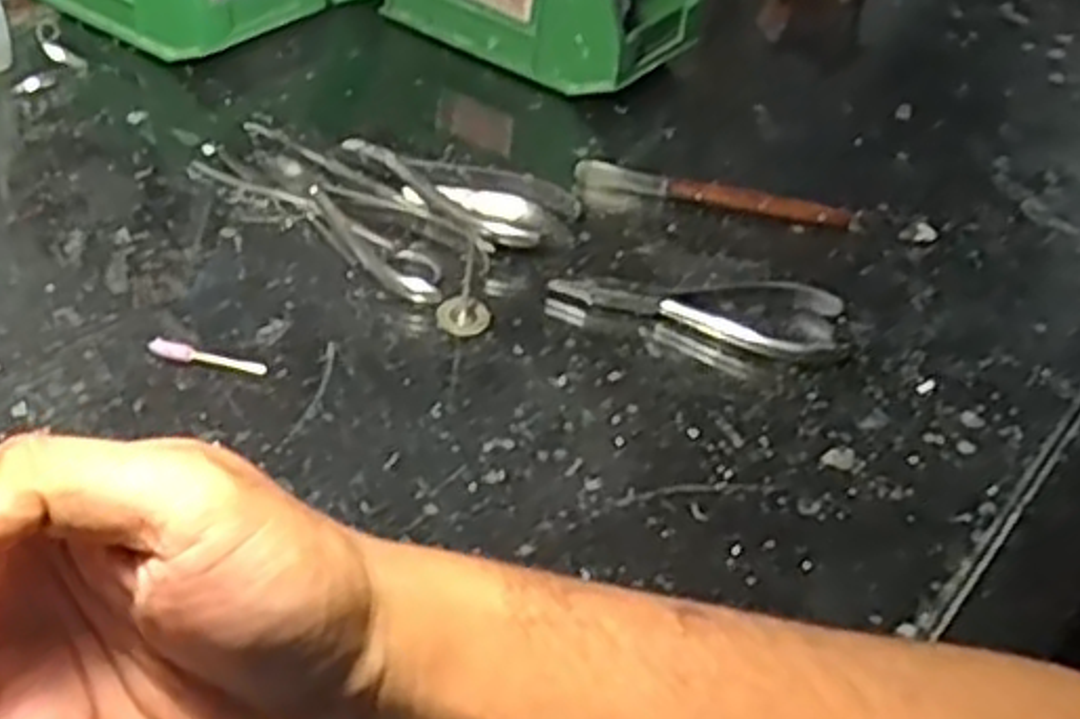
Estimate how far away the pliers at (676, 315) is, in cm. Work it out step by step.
Opposite edges: (547, 283), (838, 315)
True size parallel to the image plane ≈ 12.7 cm
Size in the image = √((838 - 547)² + (315 - 283)²) = 293 px
Focal length ≈ 1180 px
Depth = focal length · true size / size in the image = 1180 · 12.7 / 293 = 51.1 cm
